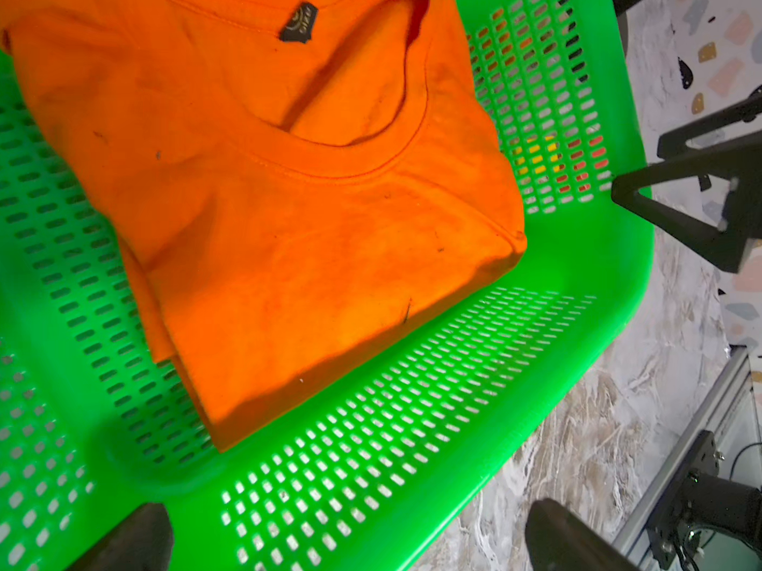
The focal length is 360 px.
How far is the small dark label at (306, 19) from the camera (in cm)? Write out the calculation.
True size ≈ 2.2 cm
Opposite edges: (290, 42), (315, 7)
Apparent size = √((315 − 290)² + (42 − 7)²) = 43 px
Depth = focal length × true size / apparent size = 360 × 2.2 / 43 = 18.4 cm
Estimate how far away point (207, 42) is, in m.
0.16
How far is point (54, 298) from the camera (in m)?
0.15
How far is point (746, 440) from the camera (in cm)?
60.8
